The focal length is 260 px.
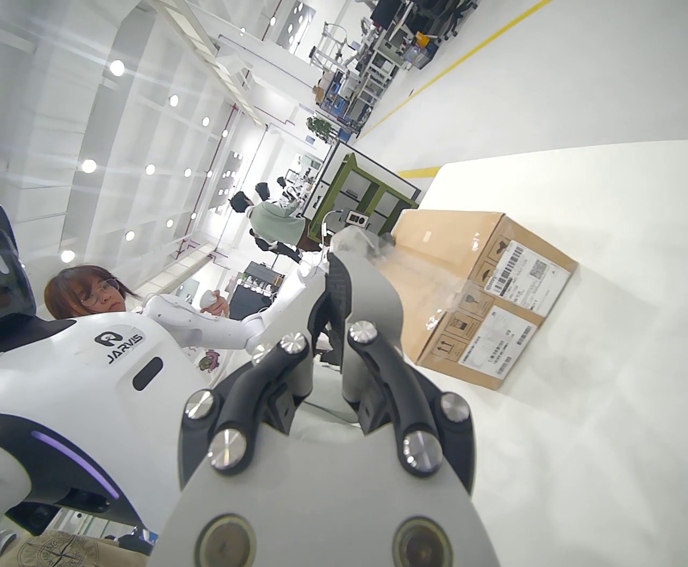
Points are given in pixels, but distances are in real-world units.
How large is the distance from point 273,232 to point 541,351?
101.43 inches

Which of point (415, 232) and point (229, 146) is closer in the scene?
point (415, 232)

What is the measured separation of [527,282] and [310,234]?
1.82 m

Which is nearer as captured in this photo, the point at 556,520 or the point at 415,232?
the point at 556,520

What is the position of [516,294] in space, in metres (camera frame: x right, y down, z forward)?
(0.259, 0.027, 0.357)

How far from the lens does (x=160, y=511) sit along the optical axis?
0.34 meters

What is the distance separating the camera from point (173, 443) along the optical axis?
0.37 m

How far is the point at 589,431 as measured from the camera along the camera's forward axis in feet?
0.89

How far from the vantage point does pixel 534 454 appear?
318 millimetres

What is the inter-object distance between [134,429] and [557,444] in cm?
55.6

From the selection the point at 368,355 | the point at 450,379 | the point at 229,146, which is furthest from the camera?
the point at 229,146

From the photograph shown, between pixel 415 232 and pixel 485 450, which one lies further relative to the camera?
pixel 415 232

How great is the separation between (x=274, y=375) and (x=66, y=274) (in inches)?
35.41

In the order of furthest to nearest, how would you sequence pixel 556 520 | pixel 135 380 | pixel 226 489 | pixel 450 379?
pixel 450 379
pixel 135 380
pixel 556 520
pixel 226 489

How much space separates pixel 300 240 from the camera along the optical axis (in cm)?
271.1

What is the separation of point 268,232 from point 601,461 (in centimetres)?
272.1

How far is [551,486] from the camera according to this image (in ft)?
0.93

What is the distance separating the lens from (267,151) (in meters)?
6.24

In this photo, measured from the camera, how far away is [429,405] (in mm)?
71

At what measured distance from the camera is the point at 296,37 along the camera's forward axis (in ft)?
17.51

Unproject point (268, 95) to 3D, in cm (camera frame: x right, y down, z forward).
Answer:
(-160.7, -431.6, 599.0)

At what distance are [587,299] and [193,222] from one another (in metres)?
7.32

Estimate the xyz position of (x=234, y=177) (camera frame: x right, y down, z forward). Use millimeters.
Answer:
(-2538, -2450, 6389)
